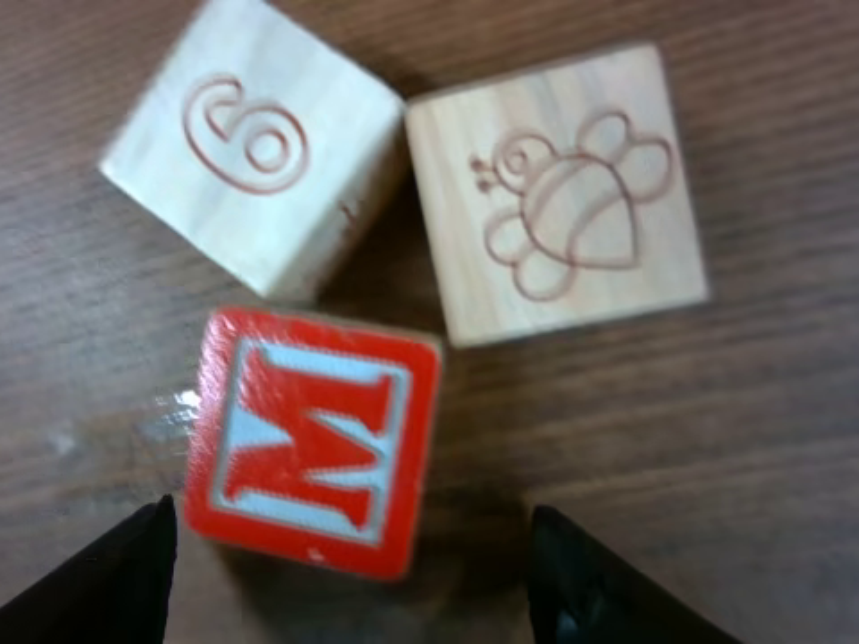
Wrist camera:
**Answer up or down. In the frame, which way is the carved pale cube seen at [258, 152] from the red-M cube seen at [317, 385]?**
up

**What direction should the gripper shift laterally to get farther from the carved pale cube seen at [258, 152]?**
right

